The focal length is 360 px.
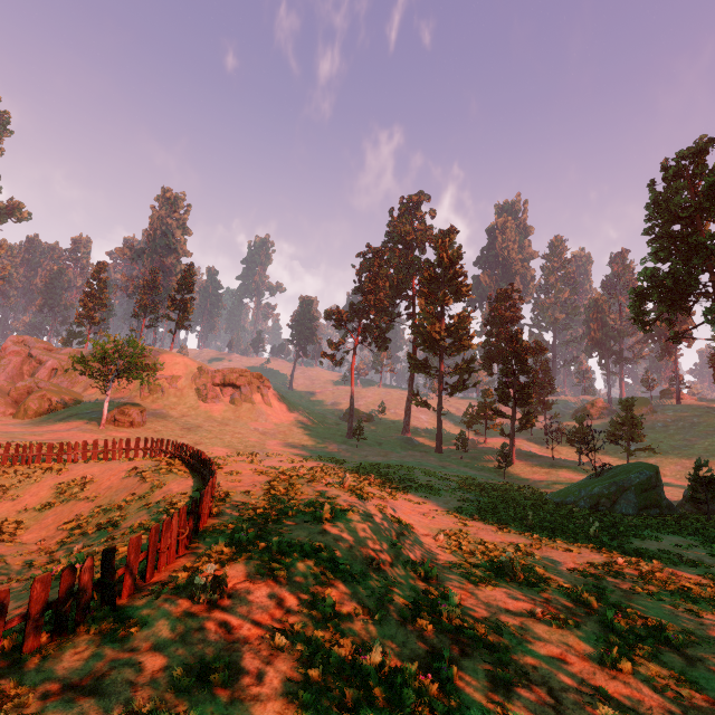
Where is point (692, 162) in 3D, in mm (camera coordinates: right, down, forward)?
(28956, -16871, 30938)

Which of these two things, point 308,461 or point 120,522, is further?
point 308,461

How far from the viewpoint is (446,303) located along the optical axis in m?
50.2

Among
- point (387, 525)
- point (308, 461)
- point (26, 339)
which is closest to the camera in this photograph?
point (387, 525)

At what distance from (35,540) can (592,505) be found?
29985 mm

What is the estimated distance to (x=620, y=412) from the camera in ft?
211

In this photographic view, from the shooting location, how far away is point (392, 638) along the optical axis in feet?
24.1

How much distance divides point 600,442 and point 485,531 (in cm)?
5046

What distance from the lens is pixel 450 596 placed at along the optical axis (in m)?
8.71

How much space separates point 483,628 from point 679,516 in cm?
2283

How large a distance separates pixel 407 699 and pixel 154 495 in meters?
13.6

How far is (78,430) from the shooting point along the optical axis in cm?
3603

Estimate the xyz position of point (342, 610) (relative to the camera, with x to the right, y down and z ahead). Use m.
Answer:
(-0.32, 5.45, 7.70)

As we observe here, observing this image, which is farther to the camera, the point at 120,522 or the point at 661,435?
the point at 661,435

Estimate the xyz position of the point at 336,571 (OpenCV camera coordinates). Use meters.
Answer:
(-0.52, 5.43, 9.07)

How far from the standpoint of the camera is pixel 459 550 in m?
13.5

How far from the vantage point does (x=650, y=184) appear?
1324 inches

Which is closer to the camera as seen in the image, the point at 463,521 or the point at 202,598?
the point at 202,598

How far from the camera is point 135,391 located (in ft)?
168

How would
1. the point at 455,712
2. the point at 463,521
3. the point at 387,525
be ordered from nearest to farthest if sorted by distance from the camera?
the point at 455,712 < the point at 387,525 < the point at 463,521

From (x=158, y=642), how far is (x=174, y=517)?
3.36 m

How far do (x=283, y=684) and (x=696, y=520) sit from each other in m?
27.1

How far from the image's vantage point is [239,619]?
7.02 metres
